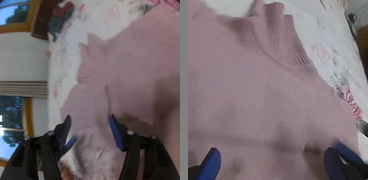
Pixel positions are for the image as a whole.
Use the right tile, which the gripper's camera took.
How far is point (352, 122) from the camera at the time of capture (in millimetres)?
388

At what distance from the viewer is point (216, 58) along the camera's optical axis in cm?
18.2

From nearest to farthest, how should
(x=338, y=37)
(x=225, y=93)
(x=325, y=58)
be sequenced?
(x=225, y=93) → (x=325, y=58) → (x=338, y=37)

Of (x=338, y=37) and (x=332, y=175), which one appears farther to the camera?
(x=338, y=37)

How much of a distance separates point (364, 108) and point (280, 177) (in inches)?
18.75

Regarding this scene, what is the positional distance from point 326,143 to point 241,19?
24.8 cm

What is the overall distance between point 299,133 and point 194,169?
6.97 inches

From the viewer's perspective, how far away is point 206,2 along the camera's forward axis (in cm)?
20.0

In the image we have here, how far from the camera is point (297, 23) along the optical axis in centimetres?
39.0

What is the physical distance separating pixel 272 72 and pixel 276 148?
11.2 centimetres

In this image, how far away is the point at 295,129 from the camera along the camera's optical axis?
0.233 m

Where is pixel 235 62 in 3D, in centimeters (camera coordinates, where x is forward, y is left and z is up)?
(20.3, 5.2, 3.5)

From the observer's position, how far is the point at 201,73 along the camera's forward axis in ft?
0.523

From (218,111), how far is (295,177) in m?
0.127

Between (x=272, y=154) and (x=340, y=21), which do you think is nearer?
(x=272, y=154)

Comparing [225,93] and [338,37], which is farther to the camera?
[338,37]

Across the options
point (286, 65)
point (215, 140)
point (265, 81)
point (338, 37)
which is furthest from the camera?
point (338, 37)

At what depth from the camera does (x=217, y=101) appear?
0.163m

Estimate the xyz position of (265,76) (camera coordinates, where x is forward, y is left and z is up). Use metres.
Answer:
(0.235, 0.017, 0.019)

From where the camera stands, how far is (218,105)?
0.161 m

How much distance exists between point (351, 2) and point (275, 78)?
1931 millimetres

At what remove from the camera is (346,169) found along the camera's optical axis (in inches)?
3.35

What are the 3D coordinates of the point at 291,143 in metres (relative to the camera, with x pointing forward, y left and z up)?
(0.215, -0.018, -0.071)
